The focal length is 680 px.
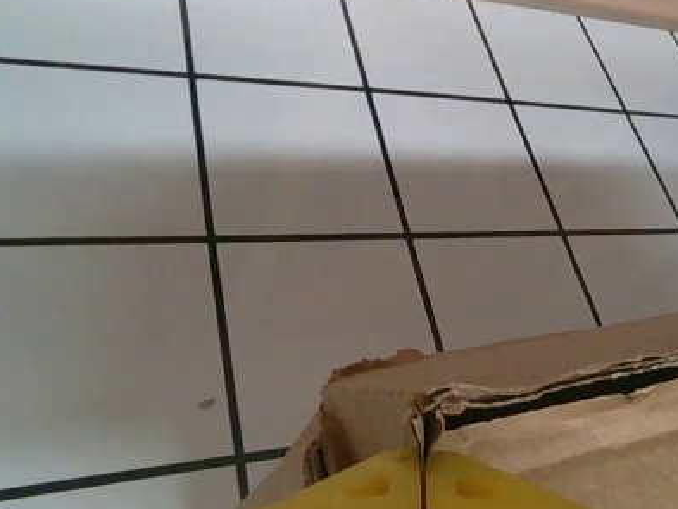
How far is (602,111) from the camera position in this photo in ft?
1.50

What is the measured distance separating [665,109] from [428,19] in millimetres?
192

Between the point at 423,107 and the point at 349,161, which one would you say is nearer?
the point at 349,161

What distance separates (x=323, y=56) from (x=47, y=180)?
17.2 centimetres

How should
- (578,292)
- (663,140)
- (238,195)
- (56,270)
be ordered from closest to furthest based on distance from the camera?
(56,270) → (238,195) → (578,292) → (663,140)

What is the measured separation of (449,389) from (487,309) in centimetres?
24.2

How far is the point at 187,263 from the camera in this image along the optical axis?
30.8 cm

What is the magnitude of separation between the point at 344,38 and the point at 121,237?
0.19 meters

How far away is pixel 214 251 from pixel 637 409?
0.22 meters

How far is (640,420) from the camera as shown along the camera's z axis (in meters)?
0.14

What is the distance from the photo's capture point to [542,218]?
1.270 ft

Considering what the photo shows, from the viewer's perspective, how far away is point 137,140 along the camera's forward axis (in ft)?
1.09

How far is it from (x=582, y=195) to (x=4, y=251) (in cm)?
31.0

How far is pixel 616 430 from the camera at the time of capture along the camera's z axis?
0.14 meters

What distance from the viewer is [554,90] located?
0.45 metres

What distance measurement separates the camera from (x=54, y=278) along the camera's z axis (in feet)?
0.94

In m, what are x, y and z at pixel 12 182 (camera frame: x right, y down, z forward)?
(-0.138, -0.031, 0.305)

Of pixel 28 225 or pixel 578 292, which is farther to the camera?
pixel 578 292

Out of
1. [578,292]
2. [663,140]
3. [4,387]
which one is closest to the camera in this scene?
[4,387]

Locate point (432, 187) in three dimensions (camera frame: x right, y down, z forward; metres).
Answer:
(0.052, -0.037, 0.374)

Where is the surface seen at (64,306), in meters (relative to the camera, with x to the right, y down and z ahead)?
(-0.108, 0.020, 0.283)

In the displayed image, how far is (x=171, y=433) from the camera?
26.9cm
